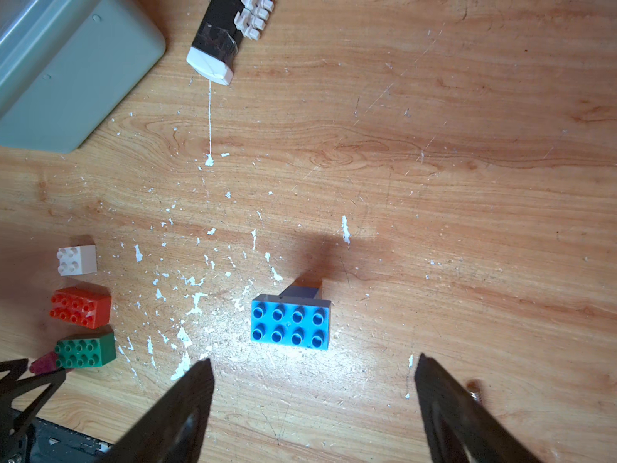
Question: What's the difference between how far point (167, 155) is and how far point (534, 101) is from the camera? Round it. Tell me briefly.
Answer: 8 cm, approximately.

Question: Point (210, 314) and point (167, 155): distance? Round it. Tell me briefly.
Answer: Close to 18 cm.

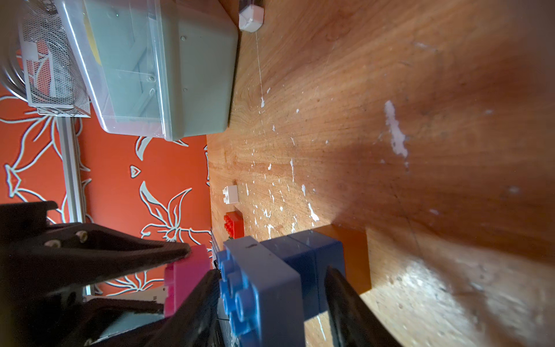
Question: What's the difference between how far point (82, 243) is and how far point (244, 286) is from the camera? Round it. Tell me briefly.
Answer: 5 cm, approximately.

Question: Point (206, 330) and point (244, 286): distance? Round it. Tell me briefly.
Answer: Close to 2 cm.

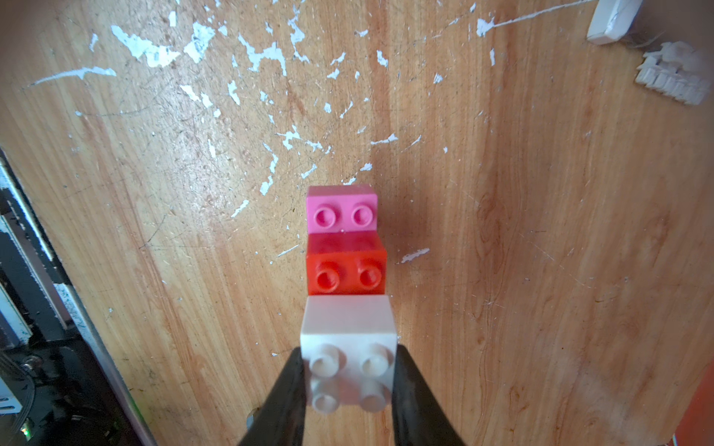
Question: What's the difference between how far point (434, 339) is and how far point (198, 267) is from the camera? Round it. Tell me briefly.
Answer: 6 cm, approximately.

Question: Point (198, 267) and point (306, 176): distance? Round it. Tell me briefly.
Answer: Close to 12 cm.

